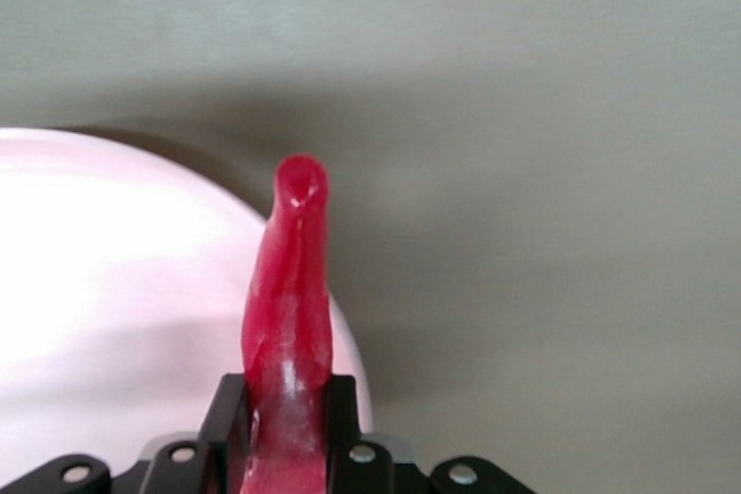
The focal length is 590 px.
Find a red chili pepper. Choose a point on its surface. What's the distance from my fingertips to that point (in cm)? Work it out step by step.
Where the fingertips would meet: at (286, 410), depth ≈ 16.4 cm
Red chili pepper: at (286, 332), depth ≈ 13.6 cm
Forward = object depth − fingertip depth = 13.6 − 16.4 = -2.8 cm
Right of the fingertips ≈ 0.2 cm
Down from the fingertips ≈ -2.9 cm
Straight-line distance = √(forward² + right² + down²) = √((-2.8)² + 0.2² + (-2.9)²) = 4.0 cm
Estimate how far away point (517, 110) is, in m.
0.20
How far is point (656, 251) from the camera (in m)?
0.21
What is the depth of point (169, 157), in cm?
18.5
